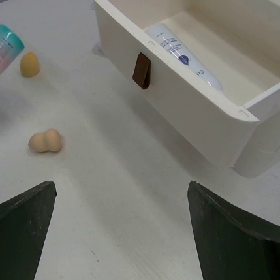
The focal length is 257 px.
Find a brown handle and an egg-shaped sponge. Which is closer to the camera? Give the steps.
Brown handle: pixel (142, 70), depth ≈ 28.3 cm
Egg-shaped sponge: pixel (29, 64), depth ≈ 54.6 cm
Compare the depths: 28.3 < 54.6
Answer: brown handle
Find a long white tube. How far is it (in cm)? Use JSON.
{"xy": [184, 55], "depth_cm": 28.7}
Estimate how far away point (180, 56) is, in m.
0.285
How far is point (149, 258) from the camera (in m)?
0.357
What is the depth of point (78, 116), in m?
0.501
